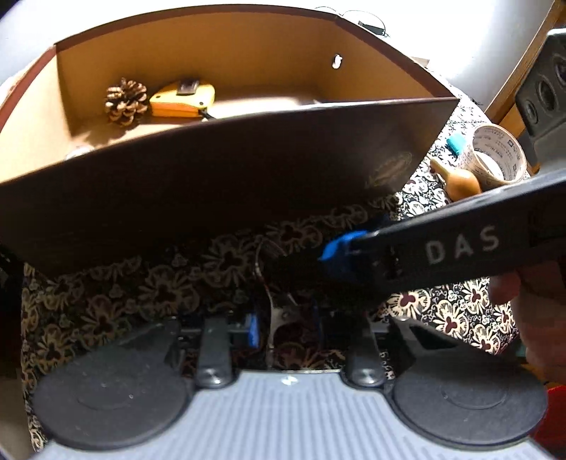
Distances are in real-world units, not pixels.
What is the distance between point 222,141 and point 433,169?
265 millimetres

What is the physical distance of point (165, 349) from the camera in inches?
2.69

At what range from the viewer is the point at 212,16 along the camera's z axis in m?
0.186

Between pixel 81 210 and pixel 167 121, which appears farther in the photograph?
pixel 167 121

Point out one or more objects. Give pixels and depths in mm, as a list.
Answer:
- pine cone [126,101]: 194 mm
- brown cardboard box [219,184]: 117 mm
- wide tape roll [495,155]: 258 mm
- yellow tape measure [182,99]: 217 mm
- small brown gourd [460,182]: 229 mm

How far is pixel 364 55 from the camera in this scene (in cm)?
21.3

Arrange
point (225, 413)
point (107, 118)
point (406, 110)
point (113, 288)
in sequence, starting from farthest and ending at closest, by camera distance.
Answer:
point (107, 118), point (113, 288), point (406, 110), point (225, 413)

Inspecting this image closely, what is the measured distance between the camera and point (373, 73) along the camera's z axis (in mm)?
211

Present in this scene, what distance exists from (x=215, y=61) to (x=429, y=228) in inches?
11.06

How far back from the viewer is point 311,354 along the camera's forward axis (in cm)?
15.1

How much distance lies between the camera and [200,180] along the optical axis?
108 millimetres

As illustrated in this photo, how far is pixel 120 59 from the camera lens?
17.9cm

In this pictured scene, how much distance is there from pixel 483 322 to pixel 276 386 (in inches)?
8.80

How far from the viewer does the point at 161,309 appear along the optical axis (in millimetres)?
146

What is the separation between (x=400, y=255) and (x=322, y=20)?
0.961ft

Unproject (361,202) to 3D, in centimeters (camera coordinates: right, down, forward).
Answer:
(5.9, -2.7, 21.8)

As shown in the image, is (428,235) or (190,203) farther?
(190,203)

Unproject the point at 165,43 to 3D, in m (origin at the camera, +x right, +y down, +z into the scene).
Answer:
(-0.127, -0.193, 0.190)
